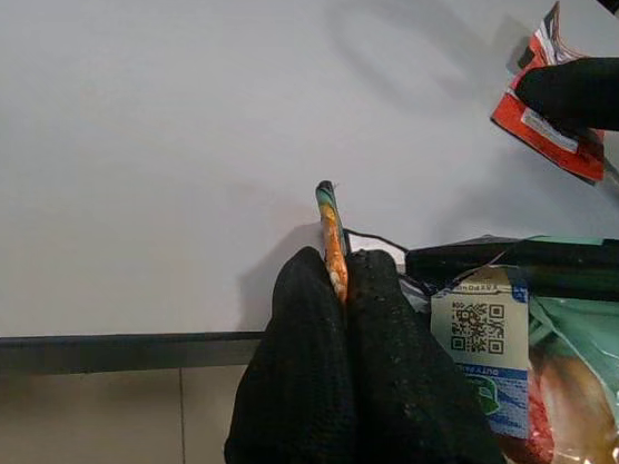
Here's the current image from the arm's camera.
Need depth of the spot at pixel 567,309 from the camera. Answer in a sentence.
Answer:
Measured from the camera, the spot at pixel 567,309 is 9 centimetres away.
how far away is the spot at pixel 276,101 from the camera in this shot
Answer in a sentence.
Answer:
The spot at pixel 276,101 sits 14 centimetres from the camera.
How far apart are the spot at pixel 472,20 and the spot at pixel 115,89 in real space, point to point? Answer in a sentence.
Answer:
As the crow flies, the spot at pixel 472,20 to the spot at pixel 115,89 is 20 centimetres.
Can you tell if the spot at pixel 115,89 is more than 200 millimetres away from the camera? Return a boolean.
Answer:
False
